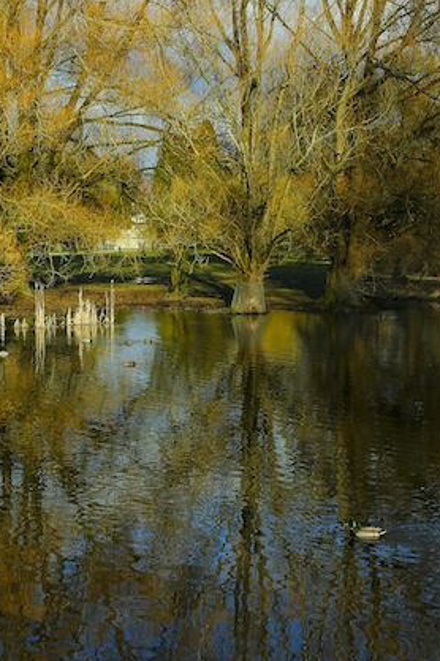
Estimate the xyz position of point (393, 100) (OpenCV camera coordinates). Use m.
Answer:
(5.21, -6.97, 37.88)

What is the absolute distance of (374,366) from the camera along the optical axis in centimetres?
2312

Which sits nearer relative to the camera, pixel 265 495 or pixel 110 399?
pixel 265 495

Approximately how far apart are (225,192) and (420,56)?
8446mm

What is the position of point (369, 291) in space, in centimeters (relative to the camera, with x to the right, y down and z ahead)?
(483, -128, 4095)

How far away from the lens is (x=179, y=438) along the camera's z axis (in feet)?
48.7

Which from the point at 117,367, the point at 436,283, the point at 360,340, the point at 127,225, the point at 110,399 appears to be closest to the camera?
the point at 110,399

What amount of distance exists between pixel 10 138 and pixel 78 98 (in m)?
2.64

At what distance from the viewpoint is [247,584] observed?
8.86 meters

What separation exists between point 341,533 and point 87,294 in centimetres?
2881

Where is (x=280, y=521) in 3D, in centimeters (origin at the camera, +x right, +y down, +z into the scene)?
(51, 162, 1073)

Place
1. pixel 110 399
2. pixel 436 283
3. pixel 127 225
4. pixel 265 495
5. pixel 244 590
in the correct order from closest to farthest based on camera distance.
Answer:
1. pixel 244 590
2. pixel 265 495
3. pixel 110 399
4. pixel 127 225
5. pixel 436 283

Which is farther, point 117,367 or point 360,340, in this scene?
point 360,340

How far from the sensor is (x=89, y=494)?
11.8 m

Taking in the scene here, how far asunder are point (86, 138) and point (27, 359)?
12279 millimetres

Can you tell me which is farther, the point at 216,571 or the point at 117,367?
the point at 117,367

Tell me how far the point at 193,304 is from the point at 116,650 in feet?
102

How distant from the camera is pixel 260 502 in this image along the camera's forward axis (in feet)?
37.7

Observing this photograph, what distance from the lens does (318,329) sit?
103 feet

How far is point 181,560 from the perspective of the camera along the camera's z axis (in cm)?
944

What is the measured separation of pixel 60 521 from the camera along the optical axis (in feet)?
34.9

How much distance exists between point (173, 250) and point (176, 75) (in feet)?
18.2

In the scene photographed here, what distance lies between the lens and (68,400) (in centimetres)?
1792
